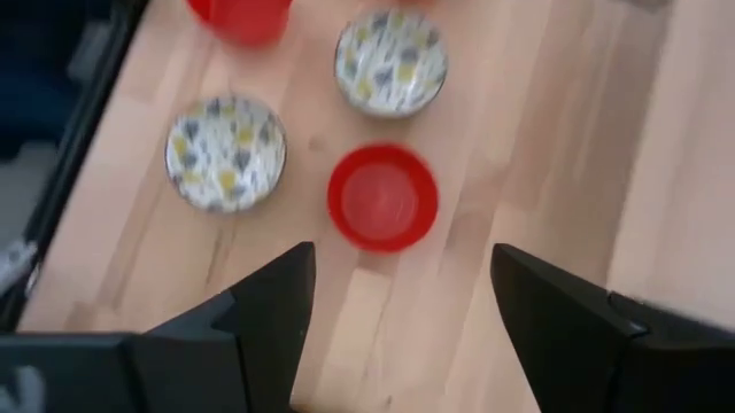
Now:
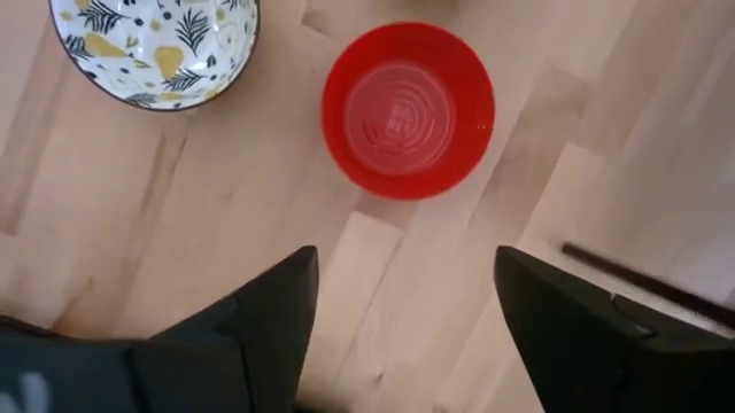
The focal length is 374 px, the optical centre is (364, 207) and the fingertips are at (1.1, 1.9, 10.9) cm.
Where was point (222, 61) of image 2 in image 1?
[260, 178]
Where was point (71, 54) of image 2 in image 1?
[175, 185]
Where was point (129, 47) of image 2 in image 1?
[203, 176]
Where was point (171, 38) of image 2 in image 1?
[228, 168]
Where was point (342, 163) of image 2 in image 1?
[343, 232]
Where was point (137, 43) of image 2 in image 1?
[207, 173]
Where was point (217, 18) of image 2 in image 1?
[256, 153]
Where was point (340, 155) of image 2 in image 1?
[342, 227]
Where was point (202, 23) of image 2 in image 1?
[247, 156]
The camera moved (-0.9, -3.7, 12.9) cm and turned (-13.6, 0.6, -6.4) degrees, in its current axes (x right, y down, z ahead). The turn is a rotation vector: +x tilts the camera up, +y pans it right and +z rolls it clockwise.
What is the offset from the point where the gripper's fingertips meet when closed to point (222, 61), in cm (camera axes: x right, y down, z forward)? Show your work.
In image 1: (260, 178)
Lens distortion: small
Without the rotation = (260, 178) rotated by (13.6, -0.6, 6.4) degrees = (259, 73)
Shift in x = 259 - 222 = 37 px
Pixels from centre = 259 - 364 = -105 px
Depth = (focal length * move right - pixels from centre * move ahead) / shift = (374 * (-0.9) - (-105) * 12.9) / 37 = (-336.6 - (-1354.5)) / 37 = 1017.9 / 37 = 27.5 cm
Right of the camera = (x - centre x) * depth / focal length = (222 - 364) * 27.5 / 374 = -10.4 cm
Down from the camera = (y - centre y) * depth / focal length = (61 - 207) * 27.5 / 374 = -10.7 cm
From the fingertips = (right, down, depth) - fingertips = (-10.4, -10.7, 27.5) - (1.1, 1.9, 10.9) = (-11.5, -12.6, 16.6) cm
Would closing now pinch that exact spot? no
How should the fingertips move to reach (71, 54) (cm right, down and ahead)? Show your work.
In image 1: (175, 185)
Lens distortion: small
Without the rotation = (175, 185) rotated by (13.6, -0.6, 6.4) degrees = (169, 70)
Shift in x = 169 - 71 = 98 px
Pixels from centre = 169 - 364 = -195 px
Depth = (focal length * move right - pixels from centre * move ahead) / shift = (374 * (-0.9) - (-195) * 12.9) / 98 = (-336.6 - (-2515.5)) / 98 = 2178.9 / 98 = 22.2 cm
Right of the camera ≈ -17.6 cm
Down from the camera ≈ -9.2 cm
From the fingertips = (right, down, depth) - fingertips = (-17.6, -9.2, 22.2) - (1.1, 1.9, 10.9) = (-18.7, -11.1, 11.3) cm
Would closing now pinch that exact spot? no
